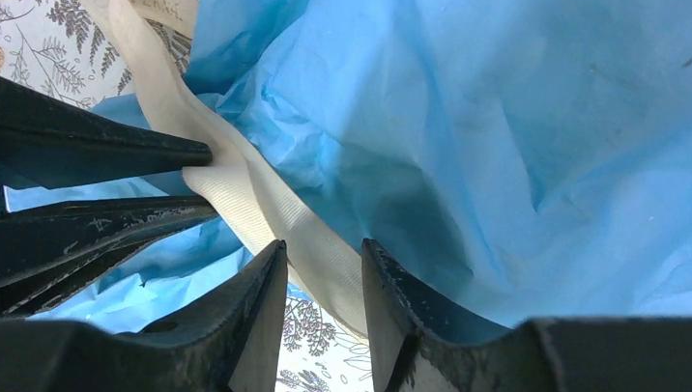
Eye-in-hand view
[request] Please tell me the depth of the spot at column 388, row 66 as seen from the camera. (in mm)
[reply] Roughly 113 mm.
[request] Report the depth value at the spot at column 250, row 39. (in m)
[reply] About 0.169 m.
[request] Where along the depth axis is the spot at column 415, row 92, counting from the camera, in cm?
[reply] About 11.3 cm.
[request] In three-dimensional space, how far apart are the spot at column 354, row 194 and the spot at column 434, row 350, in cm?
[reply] ~9.6 cm
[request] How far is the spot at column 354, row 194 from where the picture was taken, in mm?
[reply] About 143 mm.
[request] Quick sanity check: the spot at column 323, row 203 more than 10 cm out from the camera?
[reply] yes
